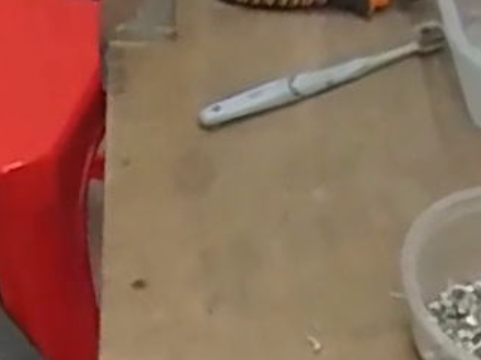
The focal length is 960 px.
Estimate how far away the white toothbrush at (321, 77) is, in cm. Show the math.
Edge pixels: (199, 123), (443, 32)
Physical span across the view ≈ 16.5 cm
Span in pixels = √((443 - 199)² + (123 - 32)²) = 260 px
Depth = focal length · physical span / span in pixels = 960 · 16.5 / 260 = 60.9 cm
